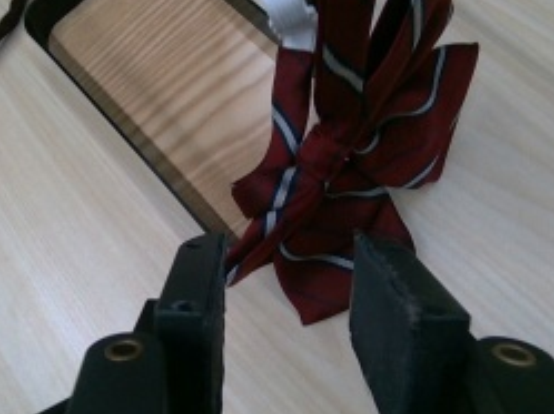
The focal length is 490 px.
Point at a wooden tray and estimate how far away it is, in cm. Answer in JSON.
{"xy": [152, 32], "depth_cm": 28.0}
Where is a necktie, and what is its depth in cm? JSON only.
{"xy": [386, 83], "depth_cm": 17.5}
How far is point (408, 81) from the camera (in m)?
0.19
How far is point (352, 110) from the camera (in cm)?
16.9
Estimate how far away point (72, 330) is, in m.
0.25
